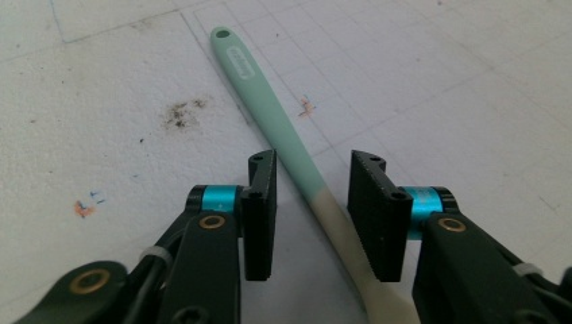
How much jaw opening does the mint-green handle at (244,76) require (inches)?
0.5 in
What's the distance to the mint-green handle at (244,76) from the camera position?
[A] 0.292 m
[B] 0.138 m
B
